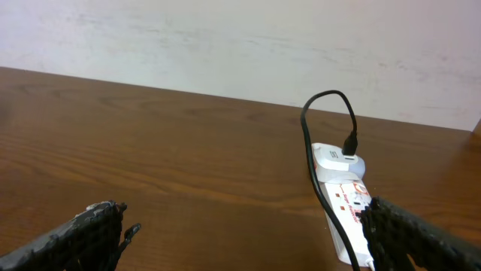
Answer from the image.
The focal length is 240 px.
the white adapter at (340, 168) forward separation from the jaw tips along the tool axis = 212 mm
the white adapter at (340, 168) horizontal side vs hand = right
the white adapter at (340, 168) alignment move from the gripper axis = 138 mm right, 110 mm down
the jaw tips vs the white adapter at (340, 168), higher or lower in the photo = lower
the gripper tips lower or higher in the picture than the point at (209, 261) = higher
